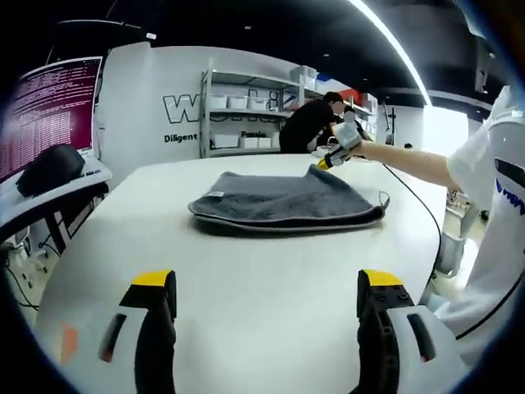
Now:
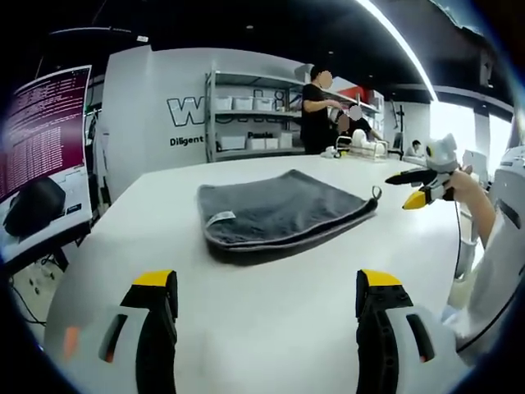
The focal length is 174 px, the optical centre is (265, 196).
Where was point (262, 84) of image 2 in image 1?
[257, 85]
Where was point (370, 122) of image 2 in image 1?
[363, 125]
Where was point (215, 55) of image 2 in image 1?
[212, 54]
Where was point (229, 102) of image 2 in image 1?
[224, 100]
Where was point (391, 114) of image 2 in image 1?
[383, 117]
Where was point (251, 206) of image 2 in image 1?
[245, 190]
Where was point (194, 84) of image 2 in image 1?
[190, 81]
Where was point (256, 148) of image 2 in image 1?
[248, 147]
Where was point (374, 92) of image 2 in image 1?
[368, 95]
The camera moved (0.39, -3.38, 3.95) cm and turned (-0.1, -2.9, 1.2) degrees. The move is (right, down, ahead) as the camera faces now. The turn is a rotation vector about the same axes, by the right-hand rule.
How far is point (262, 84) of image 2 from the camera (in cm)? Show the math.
In image 1: (257, 85)
Lens distortion: too large to triangulate
Depth by eye ~ 253.3 cm
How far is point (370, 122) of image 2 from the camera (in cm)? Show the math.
In image 1: (363, 125)
Lens distortion: too large to triangulate
Depth by eye ~ 361.2 cm
